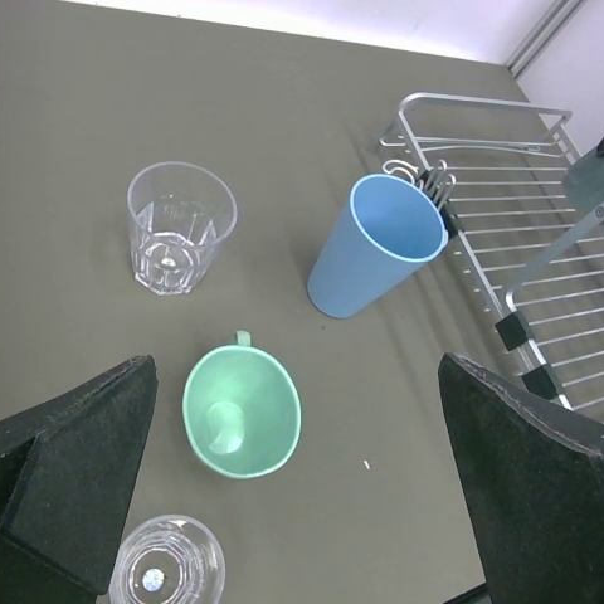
> From the tips of the fingers, how far forward along the approach axis is the teal-green mug (cm)? Roughly is fine. Number only.
12
> whats the distance to the blue tumbler from the gripper fingers
Report lengths in cm. Roughly is fine. Number only.
33
> hmm, the teal-green mug... left of my hand or right?
left
